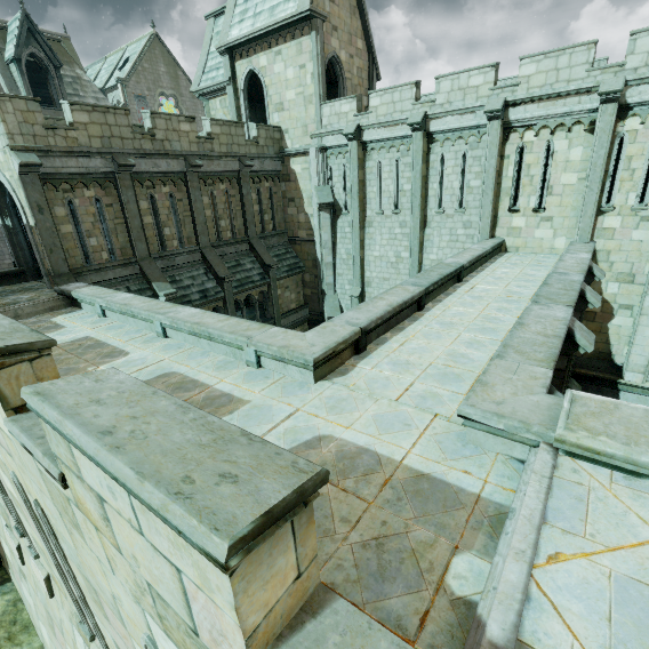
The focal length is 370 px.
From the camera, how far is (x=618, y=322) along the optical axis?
14.5 metres

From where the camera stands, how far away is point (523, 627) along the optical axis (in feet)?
7.89

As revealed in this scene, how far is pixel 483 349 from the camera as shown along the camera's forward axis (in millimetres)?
7286

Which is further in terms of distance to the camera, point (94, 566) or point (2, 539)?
point (2, 539)

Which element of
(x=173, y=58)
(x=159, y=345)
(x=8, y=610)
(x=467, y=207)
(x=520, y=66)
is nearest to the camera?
(x=159, y=345)

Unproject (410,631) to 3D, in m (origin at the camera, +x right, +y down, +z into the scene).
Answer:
(0.66, 2.34, 2.71)

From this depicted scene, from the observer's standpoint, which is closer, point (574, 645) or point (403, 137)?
point (574, 645)

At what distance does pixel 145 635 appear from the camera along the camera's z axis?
10.3 ft

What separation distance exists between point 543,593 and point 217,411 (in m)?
4.59

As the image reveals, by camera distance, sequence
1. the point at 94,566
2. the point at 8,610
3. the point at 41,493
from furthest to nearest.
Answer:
the point at 8,610 → the point at 41,493 → the point at 94,566

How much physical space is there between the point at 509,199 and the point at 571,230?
108 inches

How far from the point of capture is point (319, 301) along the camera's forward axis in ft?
76.9

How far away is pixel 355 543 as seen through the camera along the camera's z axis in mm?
3426

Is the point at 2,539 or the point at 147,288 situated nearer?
the point at 2,539

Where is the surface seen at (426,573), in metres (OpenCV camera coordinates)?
(0.89, 2.17, 3.12)

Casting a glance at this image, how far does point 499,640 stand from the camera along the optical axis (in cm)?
227

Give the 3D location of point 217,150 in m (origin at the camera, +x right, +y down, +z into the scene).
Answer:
(-5.21, -8.46, 18.13)

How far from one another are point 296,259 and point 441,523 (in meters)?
20.5

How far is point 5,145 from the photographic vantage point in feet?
40.1

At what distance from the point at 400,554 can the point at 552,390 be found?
352cm

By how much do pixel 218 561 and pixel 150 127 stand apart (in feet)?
59.6

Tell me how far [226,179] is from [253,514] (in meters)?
19.9

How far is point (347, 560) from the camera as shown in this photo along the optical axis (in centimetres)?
327
